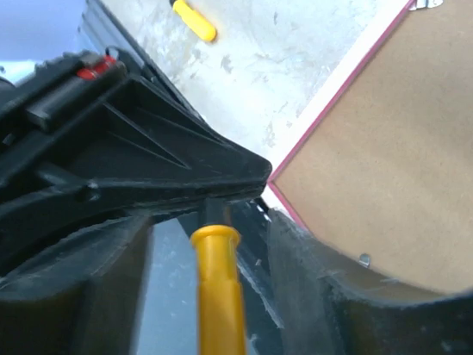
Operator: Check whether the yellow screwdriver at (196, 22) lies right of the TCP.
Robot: no
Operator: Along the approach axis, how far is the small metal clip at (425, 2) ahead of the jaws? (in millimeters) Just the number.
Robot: 165
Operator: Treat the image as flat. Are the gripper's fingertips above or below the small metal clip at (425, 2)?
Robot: below
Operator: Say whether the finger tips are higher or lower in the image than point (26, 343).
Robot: higher
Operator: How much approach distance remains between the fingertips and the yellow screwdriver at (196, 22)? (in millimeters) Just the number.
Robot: 329
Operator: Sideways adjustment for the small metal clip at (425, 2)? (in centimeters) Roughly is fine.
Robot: right by 15
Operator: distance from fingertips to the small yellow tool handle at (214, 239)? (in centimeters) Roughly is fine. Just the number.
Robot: 2
